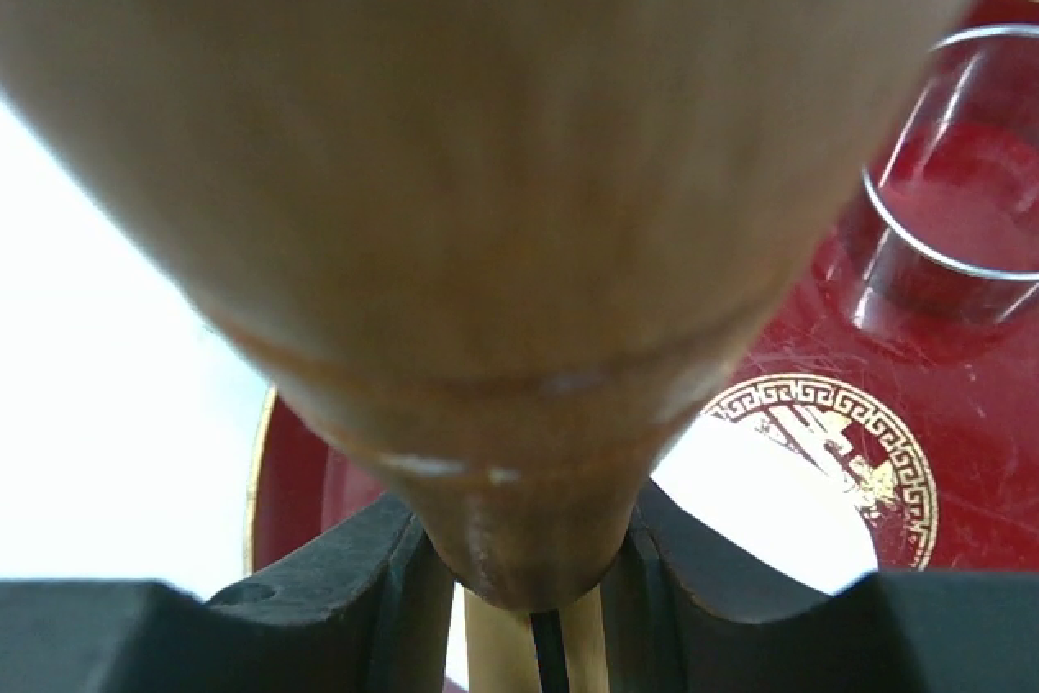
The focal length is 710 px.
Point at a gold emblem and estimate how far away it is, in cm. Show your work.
Location: (810, 412)
Edge pixels: (757, 377), (936, 530)
Size in the image = √((936 - 757)² + (530 - 377)²) = 235 px
Actual size ≈ 6.1 cm
Distance = focal length · actual size / size in the image = 710 · 6.1 / 235 = 18.4 cm
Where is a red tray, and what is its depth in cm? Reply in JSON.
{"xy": [1031, 448], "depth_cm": 18.7}
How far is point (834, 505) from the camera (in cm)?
19.0
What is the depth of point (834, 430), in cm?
19.8
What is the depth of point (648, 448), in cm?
7.0
